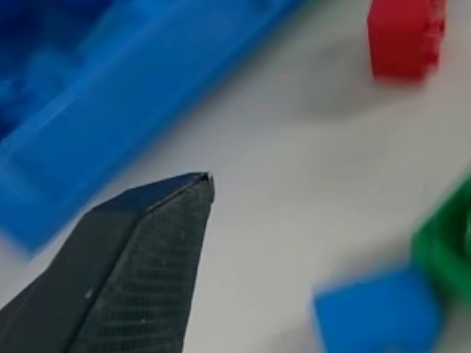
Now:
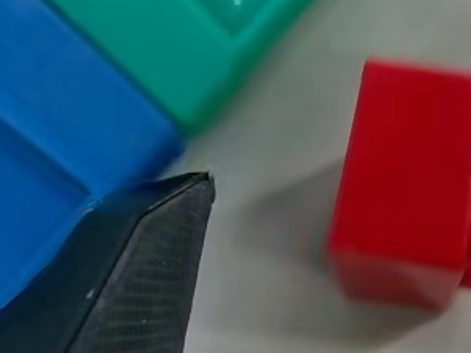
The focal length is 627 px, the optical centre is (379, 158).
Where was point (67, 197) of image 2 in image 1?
[275, 14]
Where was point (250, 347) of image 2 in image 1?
[349, 111]
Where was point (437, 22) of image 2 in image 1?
out of view
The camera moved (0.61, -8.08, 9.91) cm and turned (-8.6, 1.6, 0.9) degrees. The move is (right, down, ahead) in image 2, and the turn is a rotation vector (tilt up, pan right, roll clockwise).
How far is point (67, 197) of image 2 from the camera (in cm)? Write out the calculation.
Same point in image 1: (275, 14)
Lens distortion: small
Without the rotation = (275, 14) rotated by (8.6, -1.6, -0.9) degrees = (248, -89)
Disparity in y = -89 - 197 = -286 px
Pixels from centre = -89 - 158 = -247 px
Depth = (focal length × move down - pixels from centre × move ahead) / disparity = (627 × (-8.08) - (-247) × 9.91) / (-286) = (-5066.16 - (-2447.77)) / (-286) = -2618.39 / (-286) = 9.2 cm
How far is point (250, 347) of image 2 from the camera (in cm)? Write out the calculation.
Same point in image 1: (349, 111)
Lens distortion: small
Without the rotation = (349, 111) rotated by (8.6, -1.6, -0.9) degrees = (329, 15)
Disparity in y = 15 - 347 = -332 px
Pixels from centre = 15 - 158 = -143 px
Depth = (focal length × move down - pixels from centre × move ahead) / disparity = (627 × (-8.08) - (-143) × 9.91) / (-332) = (-5066.16 - (-1417.13)) / (-332) = -3649.03 / (-332) = 11.0 cm
